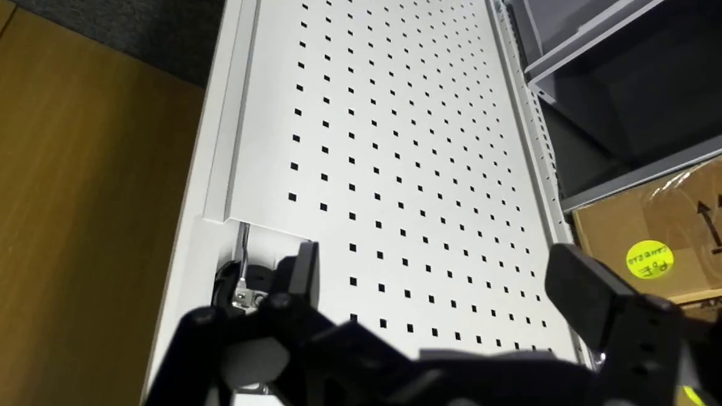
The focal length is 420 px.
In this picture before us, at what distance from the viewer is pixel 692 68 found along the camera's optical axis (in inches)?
48.60

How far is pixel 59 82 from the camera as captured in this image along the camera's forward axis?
1.18 meters

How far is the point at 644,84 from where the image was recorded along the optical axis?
1.33m

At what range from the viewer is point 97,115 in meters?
1.21

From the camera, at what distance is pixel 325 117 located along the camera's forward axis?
0.50 m

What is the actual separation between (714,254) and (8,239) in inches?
54.70

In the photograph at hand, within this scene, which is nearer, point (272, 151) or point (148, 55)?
point (272, 151)

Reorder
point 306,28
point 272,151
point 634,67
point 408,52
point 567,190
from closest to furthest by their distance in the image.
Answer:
point 272,151 → point 306,28 → point 408,52 → point 567,190 → point 634,67

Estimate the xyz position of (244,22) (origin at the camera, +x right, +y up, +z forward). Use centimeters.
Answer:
(-14.1, 21.7, 50.0)

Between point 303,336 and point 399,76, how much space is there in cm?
59.3

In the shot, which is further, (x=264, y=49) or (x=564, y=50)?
(x=564, y=50)

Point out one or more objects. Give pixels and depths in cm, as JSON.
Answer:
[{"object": "grey crate", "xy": [600, 36], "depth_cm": 85.1}, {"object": "perforated door", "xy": [392, 169], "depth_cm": 54.1}, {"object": "shiny-taped cardboard box", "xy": [682, 224], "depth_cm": 65.9}]

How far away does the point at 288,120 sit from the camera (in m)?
0.46

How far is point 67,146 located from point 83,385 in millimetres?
628

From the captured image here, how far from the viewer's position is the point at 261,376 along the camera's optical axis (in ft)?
0.36

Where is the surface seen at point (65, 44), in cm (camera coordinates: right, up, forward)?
(-89.3, 47.8, 123.9)

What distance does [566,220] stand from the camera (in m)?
0.81

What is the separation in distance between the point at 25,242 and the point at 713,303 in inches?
53.83
